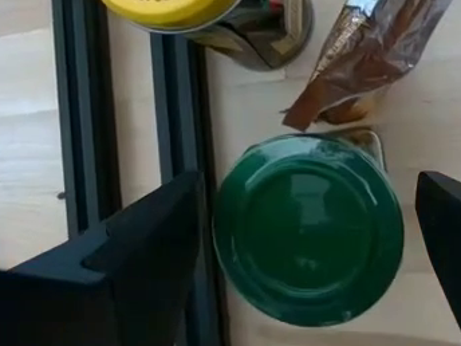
Is the green-capped jar narrow enough to fit in a gripper that opens to 0.09 m? (yes/no)
yes
Identify the direction, left or right, in which the green-capped jar must move to be horizontally centred in the picture.
left
